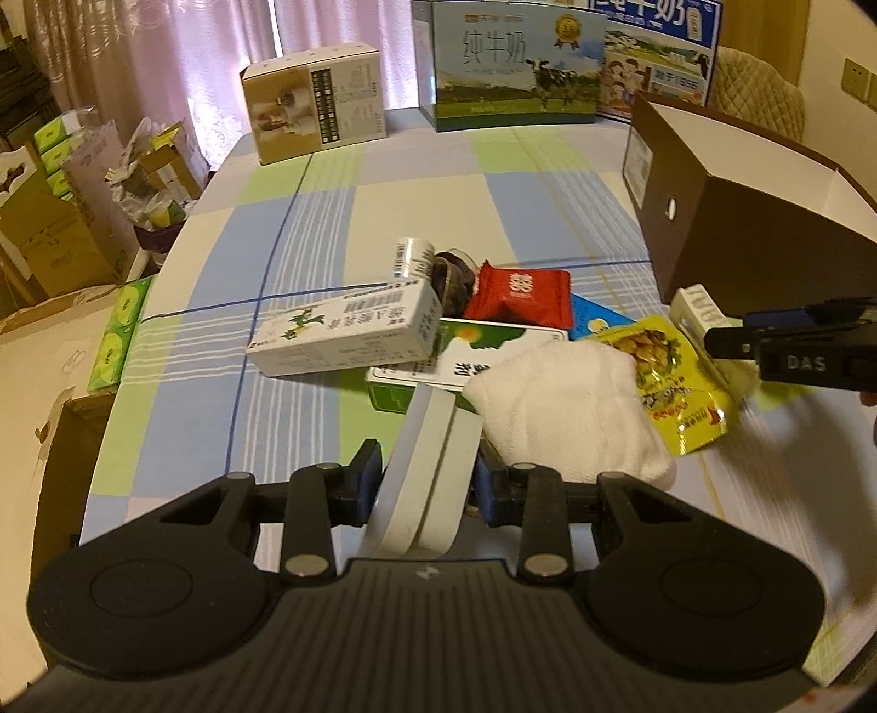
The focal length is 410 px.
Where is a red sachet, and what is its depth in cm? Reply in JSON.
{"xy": [519, 295], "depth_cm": 25.1}
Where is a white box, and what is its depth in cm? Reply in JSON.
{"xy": [382, 325], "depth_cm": 20.8}
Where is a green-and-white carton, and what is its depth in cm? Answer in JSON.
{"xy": [470, 347], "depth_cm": 23.9}
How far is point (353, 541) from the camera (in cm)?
19.3
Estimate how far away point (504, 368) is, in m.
0.203
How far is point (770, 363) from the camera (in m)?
0.138
